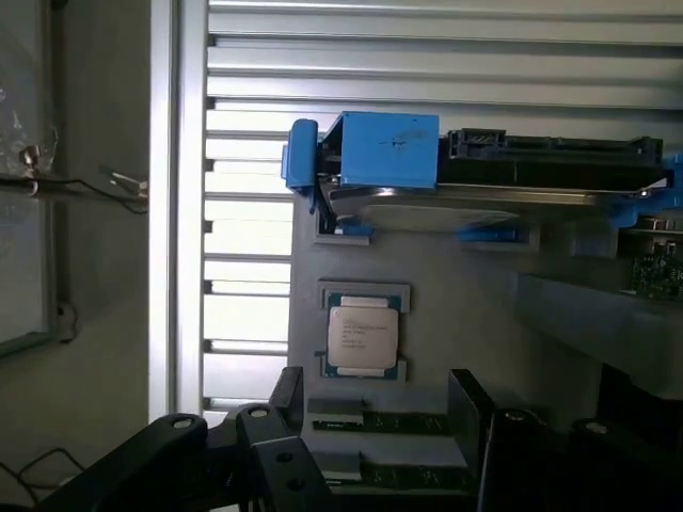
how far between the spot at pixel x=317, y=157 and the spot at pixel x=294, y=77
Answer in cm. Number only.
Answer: 18.3
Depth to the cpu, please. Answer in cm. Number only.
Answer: 25.5
